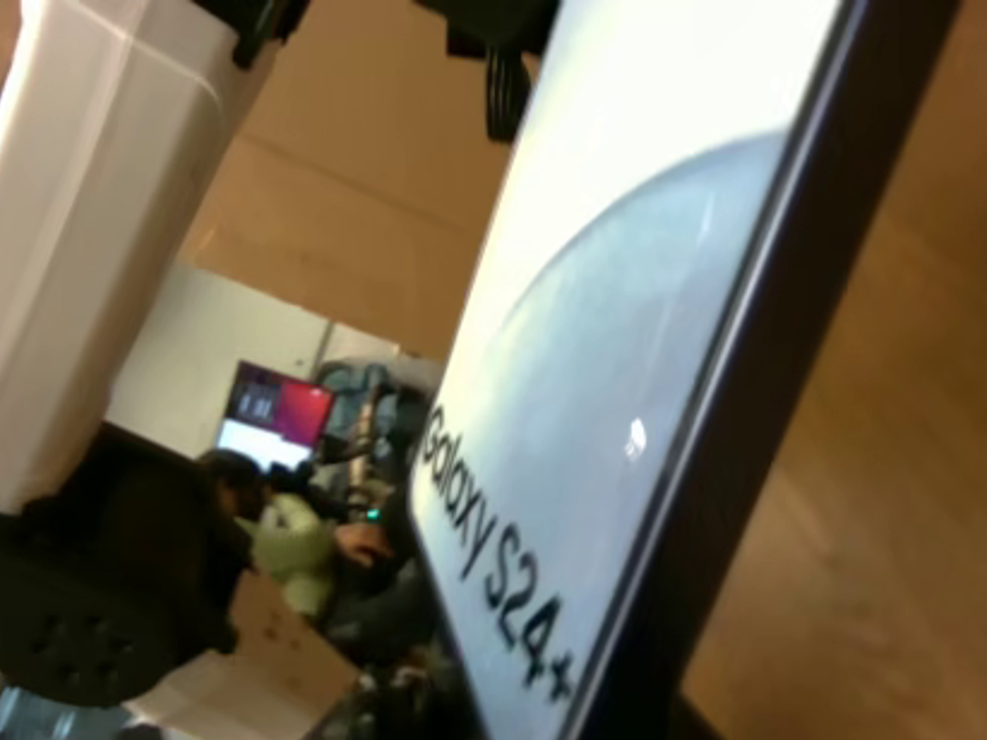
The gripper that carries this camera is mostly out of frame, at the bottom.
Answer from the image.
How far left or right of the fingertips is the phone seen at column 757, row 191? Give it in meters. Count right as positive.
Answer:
0.016
